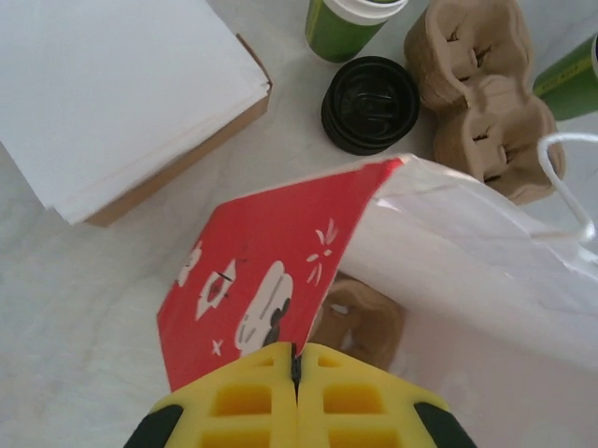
Input: Which way should I slide the crop box to centre the brown cup carrier at pixel <468, 47>, left or right?
Output: right
Input: A person stands in front of the camera, facing it. Which of their hands, right or left, is farther from the brown cup carrier at pixel <468, 47>?
Output: right
